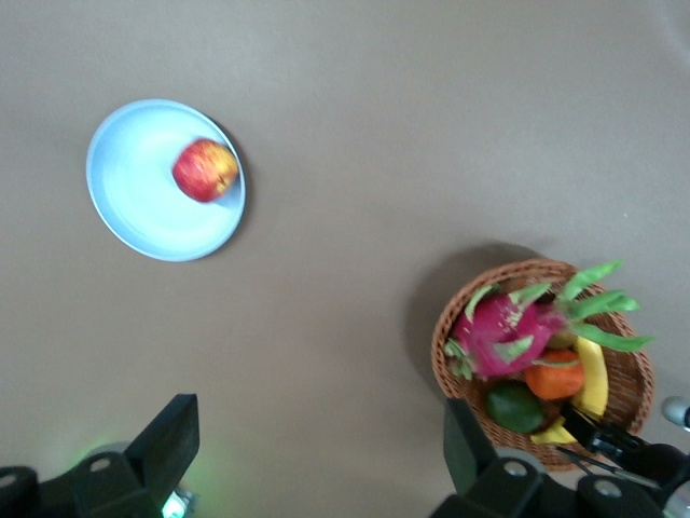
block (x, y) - not found
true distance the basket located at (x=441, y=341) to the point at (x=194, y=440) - 40.8 cm
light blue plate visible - yes
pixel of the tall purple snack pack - tall purple snack pack not found
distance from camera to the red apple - 46.7 cm
